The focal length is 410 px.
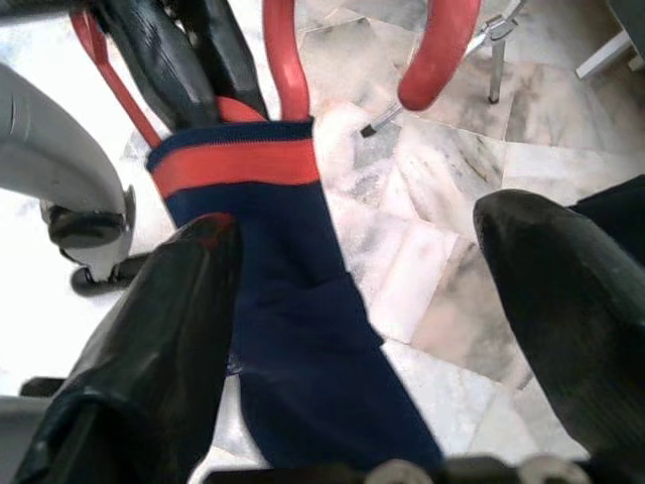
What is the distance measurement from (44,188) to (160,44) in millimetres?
322

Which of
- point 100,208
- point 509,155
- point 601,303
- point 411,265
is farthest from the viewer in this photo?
point 509,155

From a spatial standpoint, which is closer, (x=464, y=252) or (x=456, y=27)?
(x=456, y=27)

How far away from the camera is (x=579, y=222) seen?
0.240 ft

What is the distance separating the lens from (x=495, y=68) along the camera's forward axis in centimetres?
105.2

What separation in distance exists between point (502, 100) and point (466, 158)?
26.7 centimetres

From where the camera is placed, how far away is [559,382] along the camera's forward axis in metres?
0.071

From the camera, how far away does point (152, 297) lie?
0.062 metres

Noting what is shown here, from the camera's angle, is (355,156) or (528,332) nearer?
(528,332)

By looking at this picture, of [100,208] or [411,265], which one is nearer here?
[100,208]

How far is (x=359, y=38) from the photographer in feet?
3.851

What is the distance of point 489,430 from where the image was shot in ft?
2.954

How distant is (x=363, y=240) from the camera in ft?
3.196

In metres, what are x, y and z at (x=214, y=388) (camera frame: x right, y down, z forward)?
(-0.019, 0.027, 0.072)

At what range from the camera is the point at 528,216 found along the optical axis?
81mm

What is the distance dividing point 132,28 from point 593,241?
0.131 metres

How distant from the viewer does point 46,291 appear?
0.785 m

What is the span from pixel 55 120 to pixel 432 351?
839 millimetres

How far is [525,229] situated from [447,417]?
935 mm

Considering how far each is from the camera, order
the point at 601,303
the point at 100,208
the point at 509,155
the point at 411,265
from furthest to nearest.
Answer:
the point at 509,155 → the point at 411,265 → the point at 100,208 → the point at 601,303

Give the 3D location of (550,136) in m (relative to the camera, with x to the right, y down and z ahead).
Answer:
(0.687, -0.296, 1.221)

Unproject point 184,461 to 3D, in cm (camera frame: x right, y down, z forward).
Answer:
(-2.2, 3.5, 6.3)

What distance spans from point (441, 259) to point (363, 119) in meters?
0.420
